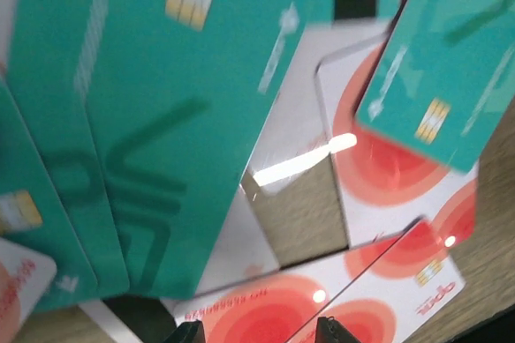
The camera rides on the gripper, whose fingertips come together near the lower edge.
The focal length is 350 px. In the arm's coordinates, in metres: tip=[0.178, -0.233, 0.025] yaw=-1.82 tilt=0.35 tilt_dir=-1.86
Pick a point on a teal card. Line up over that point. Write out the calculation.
Teal card: pixel (458, 57)
Where the gripper would land: (240, 298)
Offset right in the image ≈ 0.068 m
Offset up in the image ≈ 0.070 m
Image right, in the arm's axes = (cos(yaw), sin(yaw)) = (cos(-1.82), sin(-1.82)) = (-0.247, -0.969)
Image up, in the arm's axes = (-sin(yaw), cos(yaw)) = (0.969, -0.247)
Move = offset right × image right + offset up × image up = 0.068 × (-0.247, -0.969) + 0.070 × (0.969, -0.247) = (0.051, -0.083) m
New position = tip + move = (0.178, -0.233) + (0.051, -0.083) = (0.229, -0.316) m
Length of the move = √(0.051² + (-0.083)²) = 0.097 m
Already lined up (within 0.02 m)? 0.097 ≥ 0.02, so no
